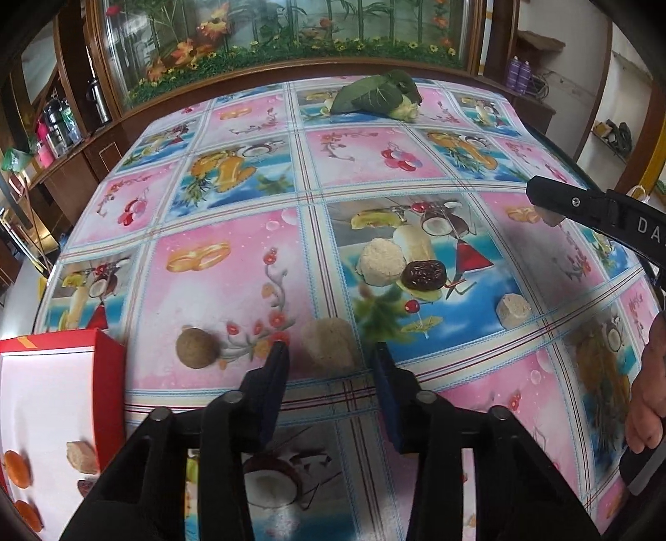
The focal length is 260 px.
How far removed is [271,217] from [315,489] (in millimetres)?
179

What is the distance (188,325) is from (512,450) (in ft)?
0.55

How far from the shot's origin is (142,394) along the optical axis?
113 millimetres

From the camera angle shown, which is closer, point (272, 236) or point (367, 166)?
point (272, 236)

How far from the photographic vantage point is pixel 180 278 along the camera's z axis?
15.9 centimetres

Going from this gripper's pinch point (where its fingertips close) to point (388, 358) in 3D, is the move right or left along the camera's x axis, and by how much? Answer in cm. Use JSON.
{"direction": "right", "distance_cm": 2.5}

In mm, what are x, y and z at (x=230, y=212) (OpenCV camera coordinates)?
(-81, -56, 193)

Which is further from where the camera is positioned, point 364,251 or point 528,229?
point 528,229

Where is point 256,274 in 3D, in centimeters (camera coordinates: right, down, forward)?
(-4.7, -0.5, 15.9)

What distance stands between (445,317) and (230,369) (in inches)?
4.91

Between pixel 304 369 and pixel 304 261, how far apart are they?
6.9 centimetres

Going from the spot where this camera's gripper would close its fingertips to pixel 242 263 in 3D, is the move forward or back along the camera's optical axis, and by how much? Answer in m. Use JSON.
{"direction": "forward", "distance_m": 0.034}

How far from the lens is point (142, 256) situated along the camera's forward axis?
0.17 m

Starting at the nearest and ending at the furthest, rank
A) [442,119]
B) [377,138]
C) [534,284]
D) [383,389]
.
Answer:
1. [383,389]
2. [534,284]
3. [377,138]
4. [442,119]

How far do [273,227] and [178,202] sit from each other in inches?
4.50

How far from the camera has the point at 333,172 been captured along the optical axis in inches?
8.63

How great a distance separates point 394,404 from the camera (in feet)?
0.25

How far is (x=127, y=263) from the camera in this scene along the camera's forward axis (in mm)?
170

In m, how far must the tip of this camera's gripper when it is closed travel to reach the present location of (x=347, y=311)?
0.02

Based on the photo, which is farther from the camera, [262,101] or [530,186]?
[262,101]

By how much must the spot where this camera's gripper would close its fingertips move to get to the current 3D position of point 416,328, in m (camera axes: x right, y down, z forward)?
(0.048, -0.008, 0.006)

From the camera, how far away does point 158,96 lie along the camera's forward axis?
739mm

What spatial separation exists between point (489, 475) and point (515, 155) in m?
0.40

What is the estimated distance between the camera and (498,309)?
136 mm

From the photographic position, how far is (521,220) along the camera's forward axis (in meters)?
0.19

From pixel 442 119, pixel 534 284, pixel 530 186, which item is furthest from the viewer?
pixel 442 119

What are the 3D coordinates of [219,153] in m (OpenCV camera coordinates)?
(-0.132, -0.153, 0.258)
